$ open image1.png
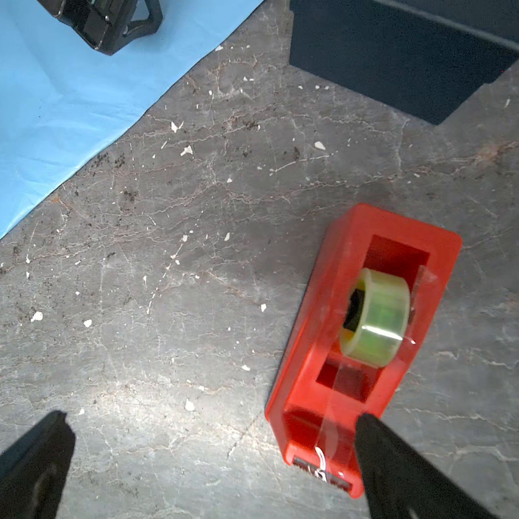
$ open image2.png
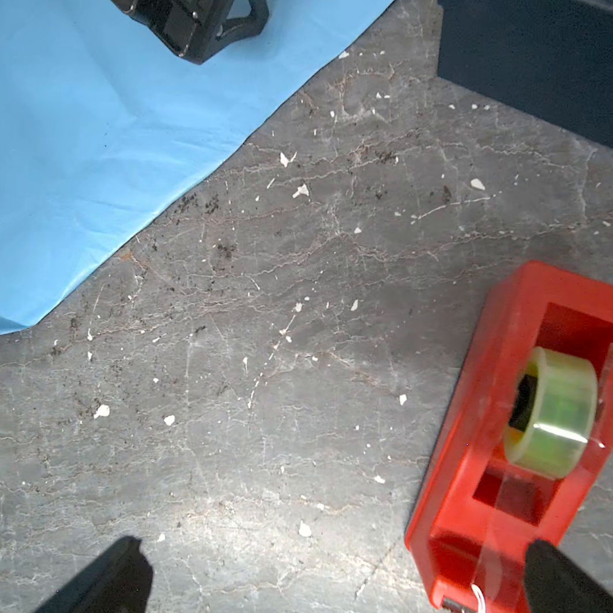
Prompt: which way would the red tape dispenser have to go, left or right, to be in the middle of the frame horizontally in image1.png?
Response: left

